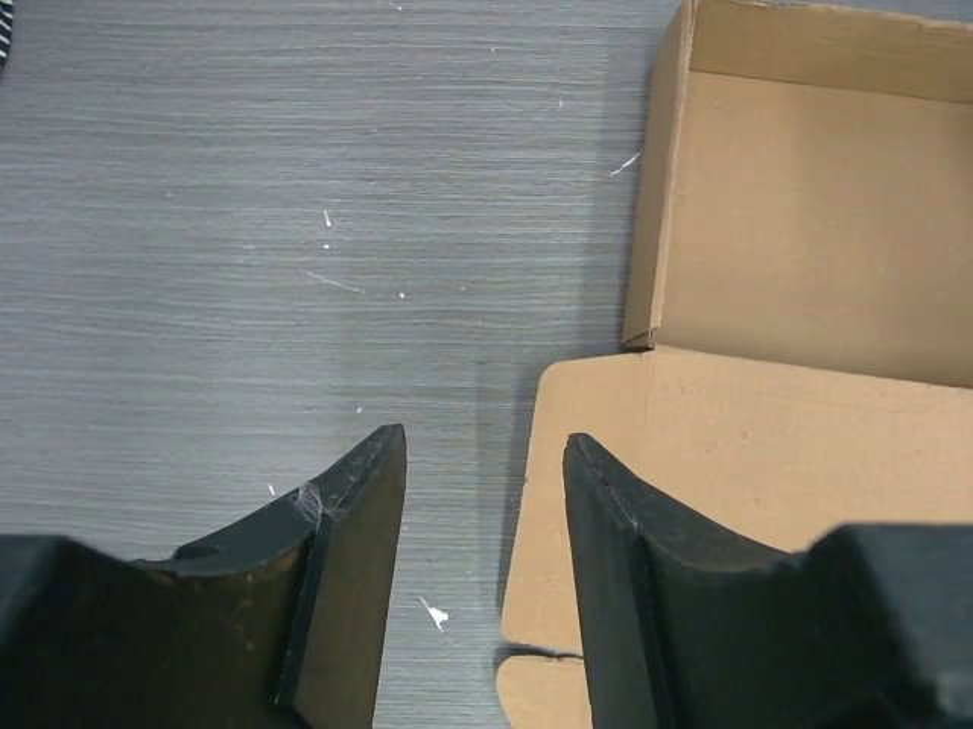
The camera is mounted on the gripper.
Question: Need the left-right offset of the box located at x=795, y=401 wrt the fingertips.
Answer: 15.8 cm right

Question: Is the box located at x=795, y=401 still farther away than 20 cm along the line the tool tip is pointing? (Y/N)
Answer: N

